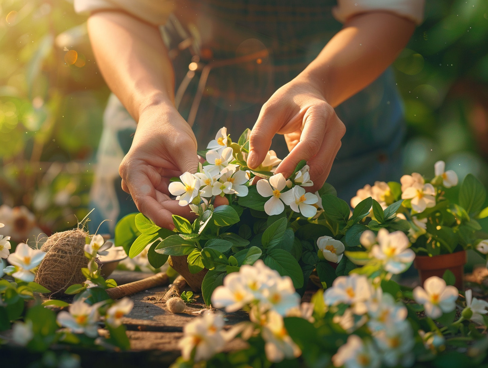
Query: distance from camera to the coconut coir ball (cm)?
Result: 69.7
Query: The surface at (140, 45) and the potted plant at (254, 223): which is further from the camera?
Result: surface at (140, 45)
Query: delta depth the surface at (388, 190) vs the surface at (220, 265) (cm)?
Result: 22.1
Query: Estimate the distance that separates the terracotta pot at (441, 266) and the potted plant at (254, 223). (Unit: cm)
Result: 29.6
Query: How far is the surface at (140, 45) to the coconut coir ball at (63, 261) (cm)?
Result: 49.5
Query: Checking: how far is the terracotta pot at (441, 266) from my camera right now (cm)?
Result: 76.0
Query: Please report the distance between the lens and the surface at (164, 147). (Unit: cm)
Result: 74.4
